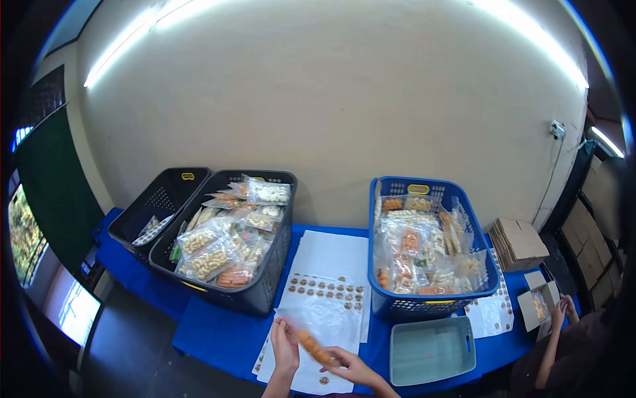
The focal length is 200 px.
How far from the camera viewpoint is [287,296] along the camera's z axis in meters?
0.757

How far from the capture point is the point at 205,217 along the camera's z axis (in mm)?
664

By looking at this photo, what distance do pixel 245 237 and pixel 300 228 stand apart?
44.4 centimetres

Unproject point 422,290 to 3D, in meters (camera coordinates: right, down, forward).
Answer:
(0.329, 0.287, 0.556)

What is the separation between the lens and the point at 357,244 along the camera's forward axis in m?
0.957

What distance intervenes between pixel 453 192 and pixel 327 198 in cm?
60.6

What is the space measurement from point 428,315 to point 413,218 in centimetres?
40.9

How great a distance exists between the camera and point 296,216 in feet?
3.391

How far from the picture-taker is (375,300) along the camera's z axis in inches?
22.59

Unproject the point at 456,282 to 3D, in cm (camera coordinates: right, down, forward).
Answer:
(47.9, 28.5, 56.0)

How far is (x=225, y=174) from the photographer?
88.1cm

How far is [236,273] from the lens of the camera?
0.514 meters

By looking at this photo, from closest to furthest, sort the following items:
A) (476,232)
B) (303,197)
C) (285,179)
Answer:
(476,232), (285,179), (303,197)

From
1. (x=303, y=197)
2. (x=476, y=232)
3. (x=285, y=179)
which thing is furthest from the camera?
(x=303, y=197)

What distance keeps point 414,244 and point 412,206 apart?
0.259 m

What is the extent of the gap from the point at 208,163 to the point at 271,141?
1.256 feet

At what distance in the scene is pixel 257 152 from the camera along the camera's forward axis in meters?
0.868

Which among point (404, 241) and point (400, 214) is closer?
point (404, 241)

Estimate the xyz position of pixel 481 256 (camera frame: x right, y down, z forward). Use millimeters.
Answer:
(552, 188, 520)

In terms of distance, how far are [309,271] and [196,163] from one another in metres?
0.820

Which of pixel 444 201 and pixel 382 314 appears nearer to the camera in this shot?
pixel 382 314

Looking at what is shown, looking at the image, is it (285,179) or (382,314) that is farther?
(285,179)

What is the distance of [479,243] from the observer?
580 millimetres
